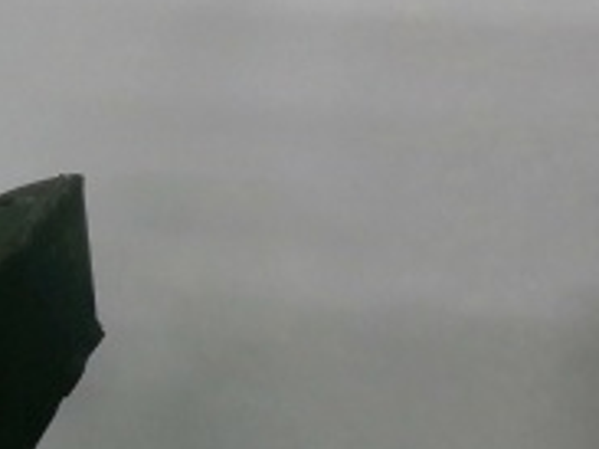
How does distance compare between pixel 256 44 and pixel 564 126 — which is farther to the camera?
pixel 256 44

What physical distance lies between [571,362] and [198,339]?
0.172ft

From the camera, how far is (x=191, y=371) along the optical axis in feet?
0.35

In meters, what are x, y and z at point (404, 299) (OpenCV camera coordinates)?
(0.015, 0.011, 0.105)

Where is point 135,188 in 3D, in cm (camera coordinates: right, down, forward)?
(-2.8, -0.6, 12.4)

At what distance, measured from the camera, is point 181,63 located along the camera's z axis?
14.7cm

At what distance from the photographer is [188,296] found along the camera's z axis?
110 millimetres

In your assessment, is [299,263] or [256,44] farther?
[256,44]

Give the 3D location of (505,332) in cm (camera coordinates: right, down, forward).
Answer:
(2.9, 1.5, 10.2)

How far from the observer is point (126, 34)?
0.497 feet

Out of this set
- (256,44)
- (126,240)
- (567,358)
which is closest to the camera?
(567,358)

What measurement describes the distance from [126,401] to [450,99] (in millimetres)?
74

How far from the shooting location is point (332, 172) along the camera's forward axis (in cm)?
12.0

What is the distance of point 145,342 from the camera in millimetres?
108

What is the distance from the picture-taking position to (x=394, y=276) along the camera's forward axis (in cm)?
10.7

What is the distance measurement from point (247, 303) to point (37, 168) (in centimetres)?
5.0

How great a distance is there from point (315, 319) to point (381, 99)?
4.5cm

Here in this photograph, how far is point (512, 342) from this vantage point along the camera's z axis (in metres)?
0.10

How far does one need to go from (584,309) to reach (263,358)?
46mm

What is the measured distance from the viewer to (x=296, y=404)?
0.347ft

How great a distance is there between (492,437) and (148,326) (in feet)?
0.18

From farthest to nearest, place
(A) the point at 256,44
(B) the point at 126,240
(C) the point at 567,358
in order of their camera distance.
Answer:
(A) the point at 256,44
(B) the point at 126,240
(C) the point at 567,358

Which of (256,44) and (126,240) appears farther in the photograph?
(256,44)
